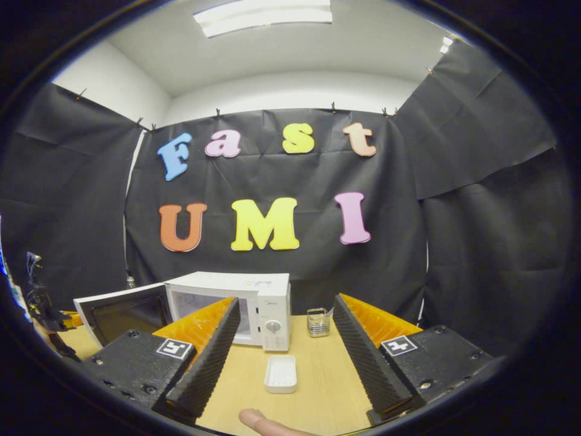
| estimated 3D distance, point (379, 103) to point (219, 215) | 69.0 in |
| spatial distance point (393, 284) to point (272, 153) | 43.4 in |
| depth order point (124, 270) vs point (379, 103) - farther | point (379, 103) |
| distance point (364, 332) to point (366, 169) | 43.9 in |
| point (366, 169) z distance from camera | 41.3 in |
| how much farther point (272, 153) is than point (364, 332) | 39.8 in |
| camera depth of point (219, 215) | 40.3 in |
